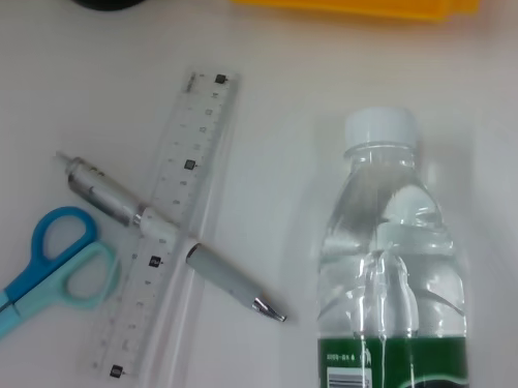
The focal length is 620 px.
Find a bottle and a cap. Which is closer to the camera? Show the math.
Bottle: at (390, 281), depth ≈ 24.5 cm
Cap: at (374, 124), depth ≈ 27.4 cm
Comparison: 24.5 < 27.4
Closer to the camera: bottle
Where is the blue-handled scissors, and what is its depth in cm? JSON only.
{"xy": [41, 285], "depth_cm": 31.2}
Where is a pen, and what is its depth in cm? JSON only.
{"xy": [87, 180], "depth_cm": 32.2}
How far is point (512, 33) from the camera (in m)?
0.315
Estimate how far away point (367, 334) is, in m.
0.239
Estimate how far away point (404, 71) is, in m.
0.319
